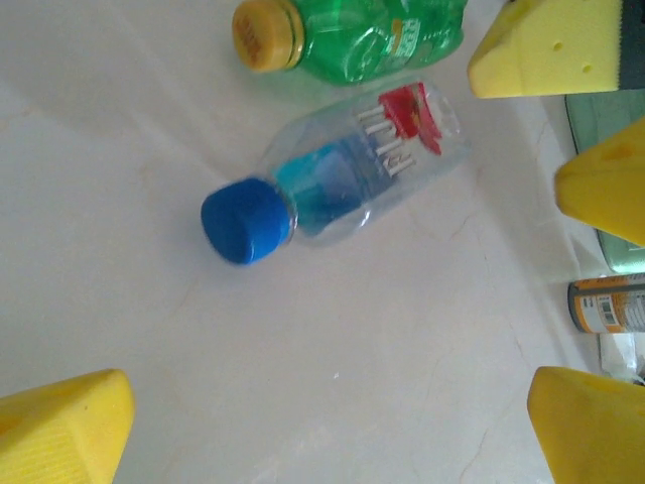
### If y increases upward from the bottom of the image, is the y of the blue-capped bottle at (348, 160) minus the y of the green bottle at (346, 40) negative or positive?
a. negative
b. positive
a. negative

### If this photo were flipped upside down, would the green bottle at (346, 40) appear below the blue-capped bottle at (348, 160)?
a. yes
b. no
a. yes

